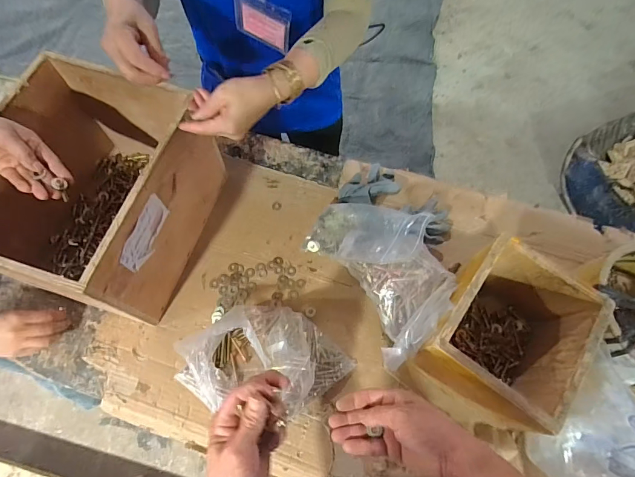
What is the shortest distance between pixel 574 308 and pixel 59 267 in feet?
2.75

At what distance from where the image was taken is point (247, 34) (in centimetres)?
63.6

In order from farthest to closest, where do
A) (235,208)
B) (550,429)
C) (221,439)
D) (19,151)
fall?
(235,208) > (19,151) > (550,429) > (221,439)

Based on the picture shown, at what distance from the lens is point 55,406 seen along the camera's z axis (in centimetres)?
126.8

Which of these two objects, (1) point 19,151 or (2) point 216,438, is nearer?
(2) point 216,438

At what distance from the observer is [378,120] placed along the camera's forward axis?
5.548 feet

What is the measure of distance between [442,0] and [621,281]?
180.7cm

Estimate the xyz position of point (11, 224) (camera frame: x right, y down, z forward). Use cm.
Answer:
(-47.5, -2.1, 58.2)

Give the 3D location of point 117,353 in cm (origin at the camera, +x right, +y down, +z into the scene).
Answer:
(-33.8, 19.3, 63.0)

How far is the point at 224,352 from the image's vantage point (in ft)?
2.06

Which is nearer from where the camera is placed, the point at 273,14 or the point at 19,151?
the point at 19,151

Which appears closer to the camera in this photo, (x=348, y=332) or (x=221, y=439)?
(x=221, y=439)

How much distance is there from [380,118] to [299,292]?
1.26 m

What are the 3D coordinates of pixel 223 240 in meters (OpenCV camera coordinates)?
(-0.178, 0.004, 0.708)

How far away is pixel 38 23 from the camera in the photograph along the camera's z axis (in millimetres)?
1914

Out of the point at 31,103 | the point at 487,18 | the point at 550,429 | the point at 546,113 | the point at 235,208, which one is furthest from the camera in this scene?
the point at 487,18

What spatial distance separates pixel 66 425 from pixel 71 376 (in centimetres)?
85.7

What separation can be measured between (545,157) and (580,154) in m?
0.21

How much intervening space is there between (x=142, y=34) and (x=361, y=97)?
1.43 metres

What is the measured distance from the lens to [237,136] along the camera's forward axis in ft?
1.64

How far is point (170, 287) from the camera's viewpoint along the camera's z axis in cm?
66.1

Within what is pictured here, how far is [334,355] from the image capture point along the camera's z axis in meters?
0.63

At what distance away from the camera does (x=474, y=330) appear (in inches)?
25.61
